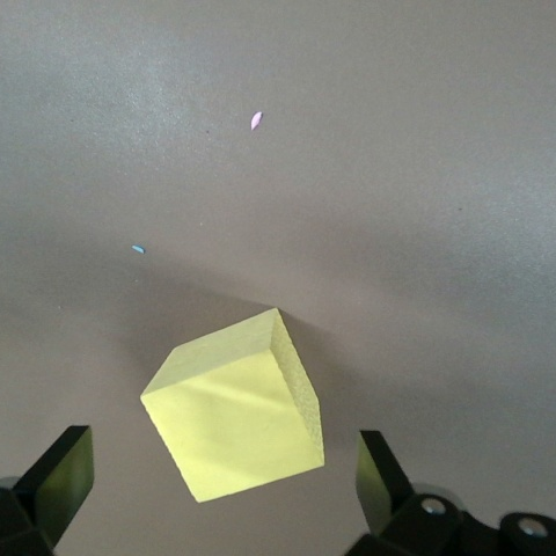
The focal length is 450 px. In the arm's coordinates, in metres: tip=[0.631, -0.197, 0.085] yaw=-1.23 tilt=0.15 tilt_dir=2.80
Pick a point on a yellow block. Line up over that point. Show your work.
Yellow block: pixel (231, 400)
Where the gripper would land: (237, 410)
Gap right in the picture ≈ -0.002 m
Gap up in the picture ≈ 0.005 m
Picture right, in the arm's axes = (cos(yaw), sin(yaw)) = (cos(-1.23), sin(-1.23)) = (0.334, -0.942)
Picture up, in the arm's axes = (-sin(yaw), cos(yaw)) = (0.942, 0.334)
Move = gap right × picture right + gap up × picture up = -0.002 × (0.334, -0.942) + 0.005 × (0.942, 0.334) = (0.004, 0.004) m
Target = tip + move = (0.631, -0.197) + (0.004, 0.004) = (0.635, -0.193) m
Distance to move = √(0.004² + 0.004²) = 0.006 m
Lined up to begin with (within 0.02 m)? 0.006 < 0.02, so yes
